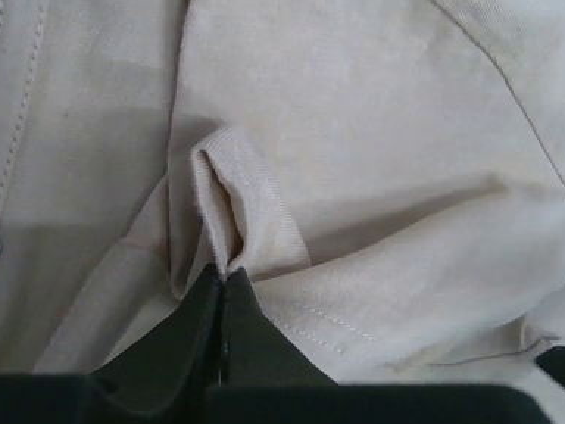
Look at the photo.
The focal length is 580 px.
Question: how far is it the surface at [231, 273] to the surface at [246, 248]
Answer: 0.6 inches

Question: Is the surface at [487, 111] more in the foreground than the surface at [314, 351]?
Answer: No

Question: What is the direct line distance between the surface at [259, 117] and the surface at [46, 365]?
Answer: 3.5 inches

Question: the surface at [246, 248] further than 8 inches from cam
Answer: No

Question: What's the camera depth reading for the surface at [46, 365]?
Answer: 5.7 inches

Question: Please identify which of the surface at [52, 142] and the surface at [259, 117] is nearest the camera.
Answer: The surface at [52, 142]

